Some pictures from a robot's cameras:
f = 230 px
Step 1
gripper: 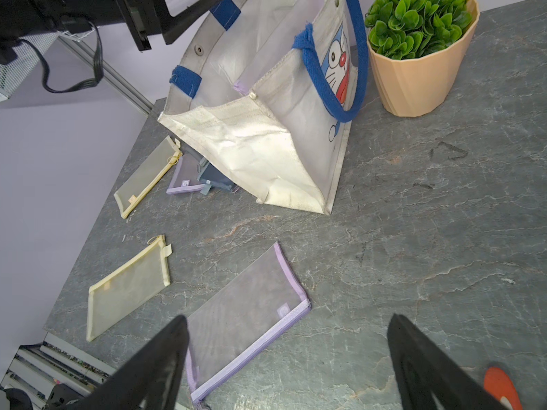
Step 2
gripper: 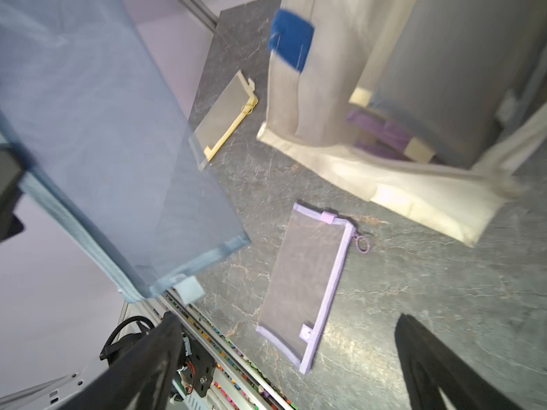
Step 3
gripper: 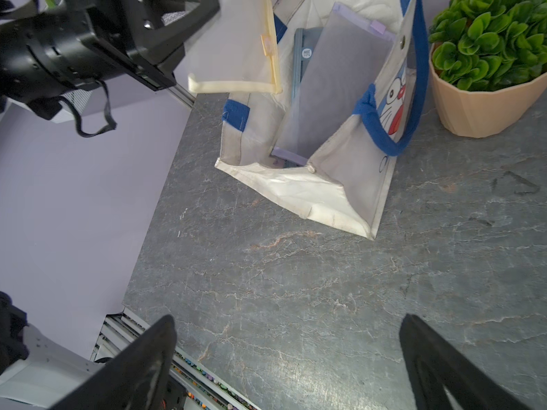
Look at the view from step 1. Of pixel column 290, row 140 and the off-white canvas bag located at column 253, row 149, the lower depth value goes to pixel column 290, row 140.
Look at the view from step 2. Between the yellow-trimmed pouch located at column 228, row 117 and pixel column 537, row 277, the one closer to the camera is pixel column 537, row 277.
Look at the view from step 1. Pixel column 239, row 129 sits 276 millimetres from the camera.
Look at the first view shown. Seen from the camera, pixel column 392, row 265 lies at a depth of 313 millimetres.
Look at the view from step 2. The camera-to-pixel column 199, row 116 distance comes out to 641 millimetres.
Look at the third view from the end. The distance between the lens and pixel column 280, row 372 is 327 millimetres.
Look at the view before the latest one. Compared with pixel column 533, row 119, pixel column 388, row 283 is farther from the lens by 222 millimetres.
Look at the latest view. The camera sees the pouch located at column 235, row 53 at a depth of 215 millimetres.
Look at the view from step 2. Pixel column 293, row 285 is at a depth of 394 millimetres.
